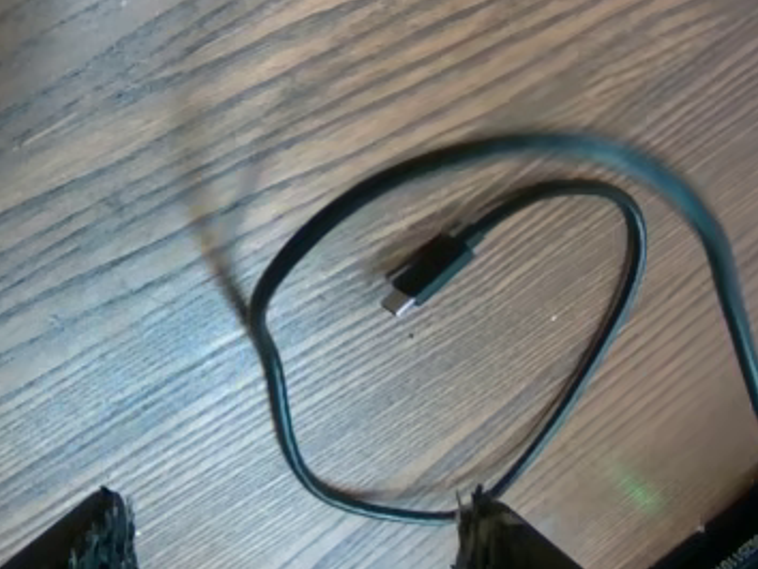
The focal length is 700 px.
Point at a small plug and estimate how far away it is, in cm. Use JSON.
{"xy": [440, 259], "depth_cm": 20.6}
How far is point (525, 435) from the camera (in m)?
0.276
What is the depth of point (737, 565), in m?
0.369
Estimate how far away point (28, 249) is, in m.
0.156
